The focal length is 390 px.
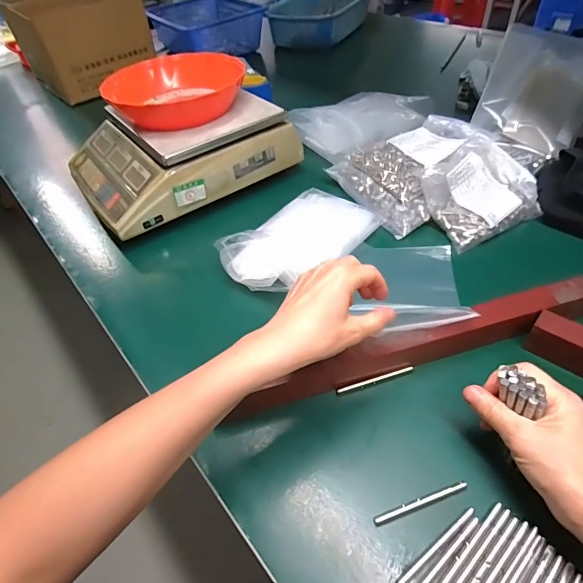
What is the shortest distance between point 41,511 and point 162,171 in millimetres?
428

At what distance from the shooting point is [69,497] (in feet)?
0.73

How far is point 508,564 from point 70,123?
4.100ft

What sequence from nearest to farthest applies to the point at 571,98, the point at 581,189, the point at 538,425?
the point at 538,425 → the point at 581,189 → the point at 571,98

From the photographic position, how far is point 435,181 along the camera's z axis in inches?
20.05

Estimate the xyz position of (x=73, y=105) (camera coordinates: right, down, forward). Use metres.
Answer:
(-0.558, -0.476, 1.000)

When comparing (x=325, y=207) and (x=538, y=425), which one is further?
(x=325, y=207)

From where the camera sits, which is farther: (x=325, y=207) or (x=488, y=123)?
(x=488, y=123)

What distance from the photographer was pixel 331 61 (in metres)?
1.23

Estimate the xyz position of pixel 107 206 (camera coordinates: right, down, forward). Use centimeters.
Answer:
(-26.5, -12.2, 56.6)

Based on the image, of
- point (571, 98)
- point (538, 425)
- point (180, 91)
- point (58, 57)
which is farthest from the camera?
point (58, 57)

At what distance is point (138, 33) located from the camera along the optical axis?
1002 millimetres

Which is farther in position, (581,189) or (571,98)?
(571,98)

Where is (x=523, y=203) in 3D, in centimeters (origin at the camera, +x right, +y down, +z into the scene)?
(31.1, -11.8, 52.7)

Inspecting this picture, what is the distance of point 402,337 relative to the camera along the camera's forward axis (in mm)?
376

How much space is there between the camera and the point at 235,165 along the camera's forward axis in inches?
23.18

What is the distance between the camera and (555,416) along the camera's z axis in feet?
0.90

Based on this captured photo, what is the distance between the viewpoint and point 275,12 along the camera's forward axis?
1.12 m

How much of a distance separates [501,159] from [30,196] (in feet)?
2.67

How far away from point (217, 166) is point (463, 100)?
0.55m

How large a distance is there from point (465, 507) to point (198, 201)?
48.9cm

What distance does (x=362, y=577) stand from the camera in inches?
10.87

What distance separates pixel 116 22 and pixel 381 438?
1.11m
